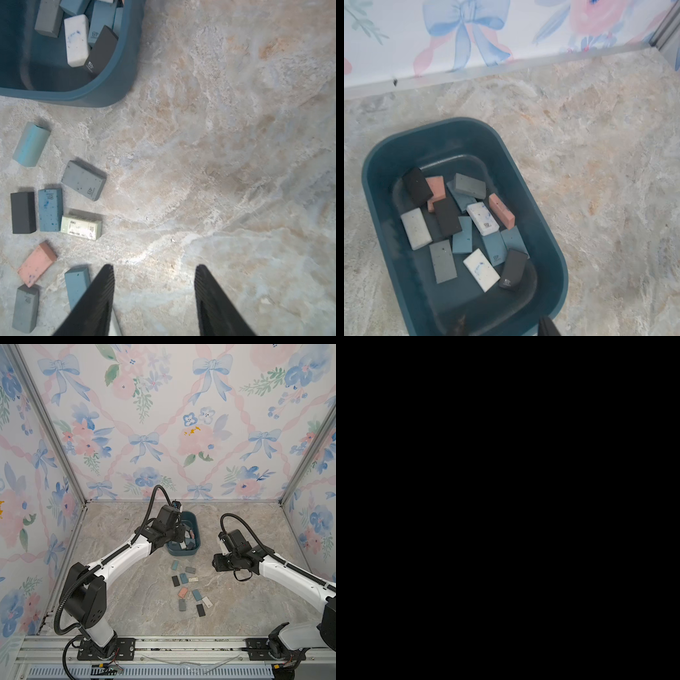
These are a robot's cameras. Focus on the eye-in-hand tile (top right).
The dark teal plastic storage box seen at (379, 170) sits 9 inches from the gripper's fingertips.
